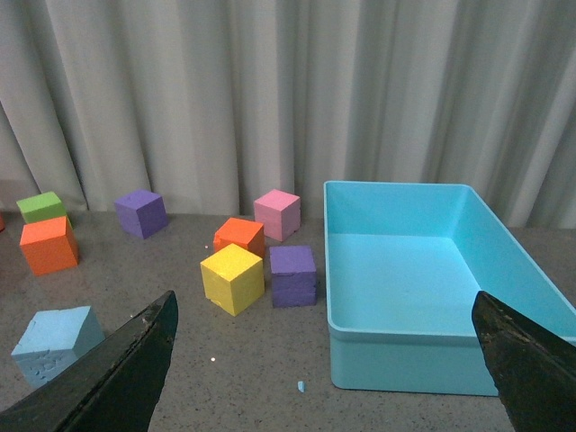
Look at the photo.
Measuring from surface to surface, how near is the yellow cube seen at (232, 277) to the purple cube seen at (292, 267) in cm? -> About 1.0cm
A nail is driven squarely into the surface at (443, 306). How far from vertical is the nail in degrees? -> About 2 degrees
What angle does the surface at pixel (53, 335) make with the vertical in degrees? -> About 88 degrees
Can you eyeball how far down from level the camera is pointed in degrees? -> About 29 degrees
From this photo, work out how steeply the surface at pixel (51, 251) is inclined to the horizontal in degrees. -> About 88 degrees
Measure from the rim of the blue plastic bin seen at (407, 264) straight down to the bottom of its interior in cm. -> About 9.6cm
